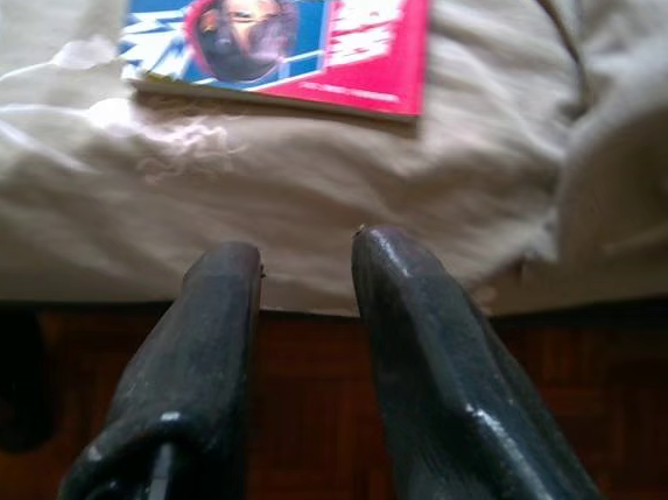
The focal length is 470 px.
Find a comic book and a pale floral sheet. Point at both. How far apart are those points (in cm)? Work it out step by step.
Comic book: at (320, 28), depth ≈ 23.3 cm
Pale floral sheet: at (70, 191), depth ≈ 23.7 cm
Offset across the image ≈ 15.1 cm
Depth offset = 23.7 - 23.3 = 0.4 cm
Distance = √(offset across the image² + depth offset²) = √(15.1² + 0.4²) = 15.1 cm
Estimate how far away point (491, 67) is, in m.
0.23
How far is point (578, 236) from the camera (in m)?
0.23
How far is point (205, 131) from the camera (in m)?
0.23
